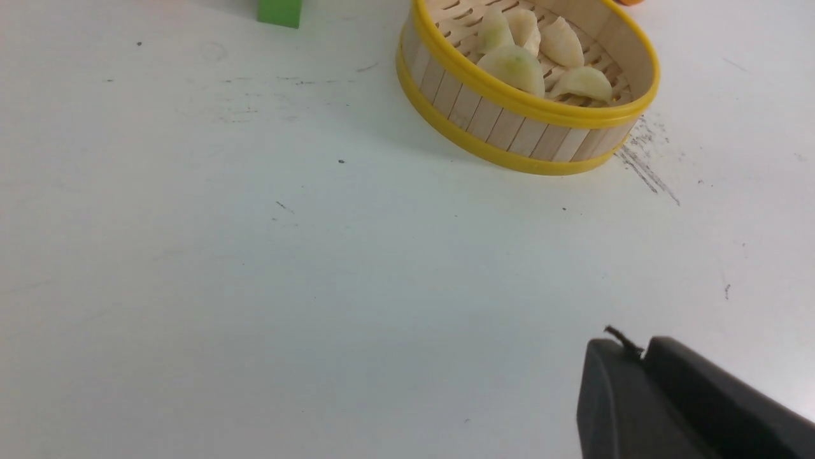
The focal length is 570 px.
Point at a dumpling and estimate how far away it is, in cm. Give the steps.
Position in the image: (561, 48)
Endpoints: (547, 57), (577, 37)
Apparent span = √((577 − 547)² + (57 − 37)²) = 36 px
Actual span ≈ 3.2 cm
Distance from the camera = focal length × actual span ÷ apparent span = 570 × 3.2 ÷ 36 = 50.7 cm
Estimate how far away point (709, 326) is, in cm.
40.8
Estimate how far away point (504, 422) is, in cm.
32.1
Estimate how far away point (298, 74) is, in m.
0.457
